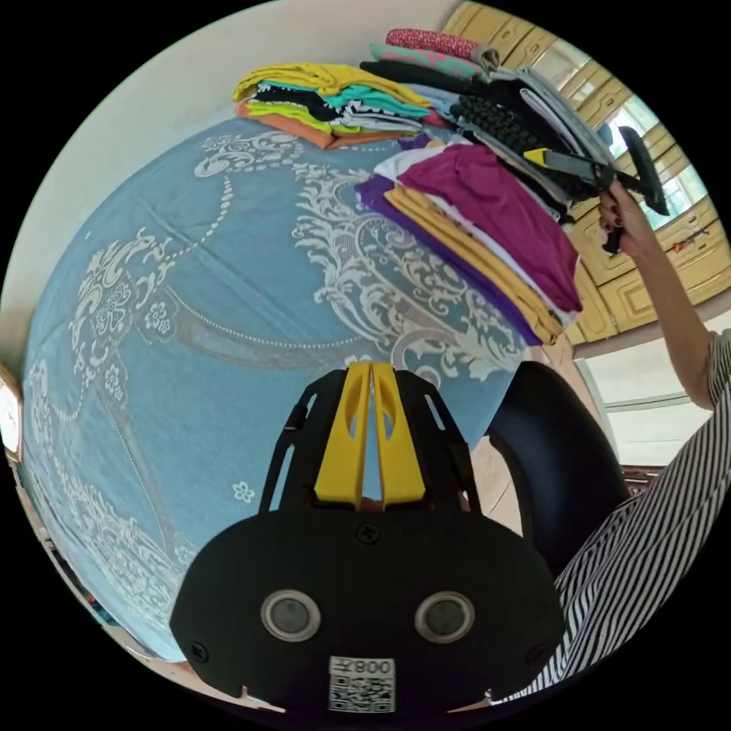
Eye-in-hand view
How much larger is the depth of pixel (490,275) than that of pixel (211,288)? 5.8 cm
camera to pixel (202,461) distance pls 17.5 cm
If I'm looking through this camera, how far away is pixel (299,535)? 4.5 cm
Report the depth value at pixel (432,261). 27.9 cm
